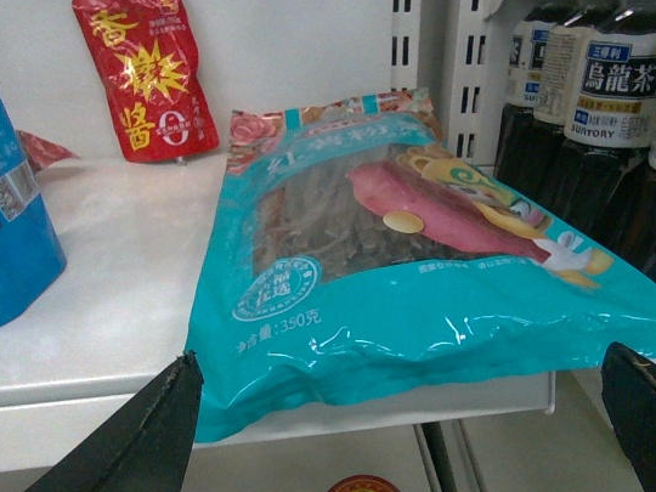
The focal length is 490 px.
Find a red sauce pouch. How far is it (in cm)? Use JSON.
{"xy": [145, 72], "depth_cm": 43.8}
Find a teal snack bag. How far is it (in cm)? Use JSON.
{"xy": [417, 267], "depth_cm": 21.2}
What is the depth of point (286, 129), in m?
0.477
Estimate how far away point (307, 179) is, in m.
0.318
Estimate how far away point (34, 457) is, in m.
0.222
